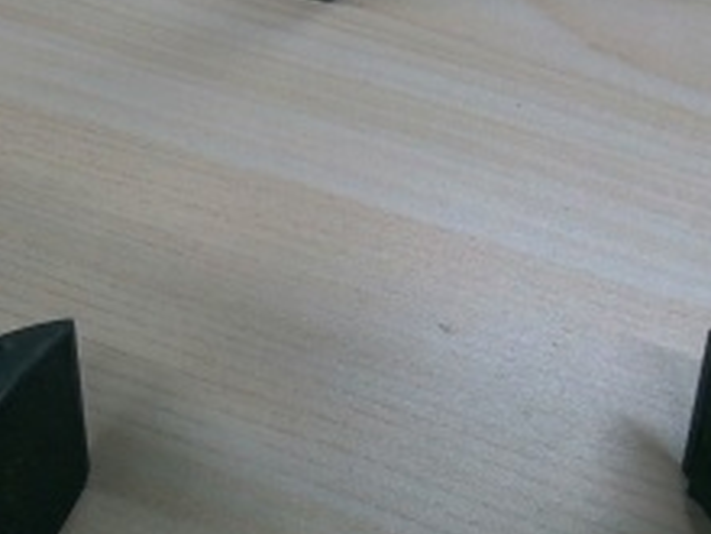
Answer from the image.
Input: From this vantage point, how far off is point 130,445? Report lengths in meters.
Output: 0.100 m.
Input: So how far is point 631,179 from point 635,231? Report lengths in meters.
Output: 0.012 m.
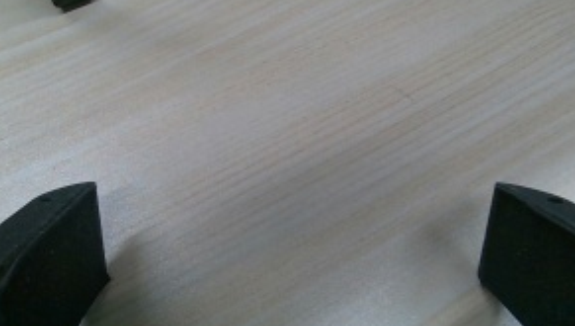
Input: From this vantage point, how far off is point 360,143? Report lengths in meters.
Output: 0.119 m.
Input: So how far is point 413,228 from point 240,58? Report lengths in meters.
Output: 0.069 m.
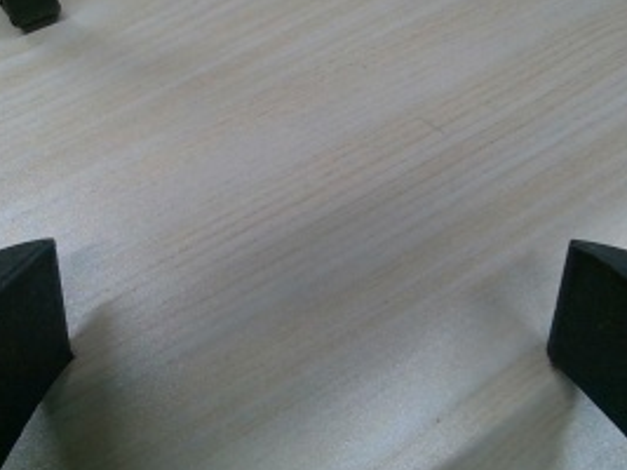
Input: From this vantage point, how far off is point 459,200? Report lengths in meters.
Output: 0.118 m.
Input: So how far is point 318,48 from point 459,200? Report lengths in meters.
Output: 0.054 m.
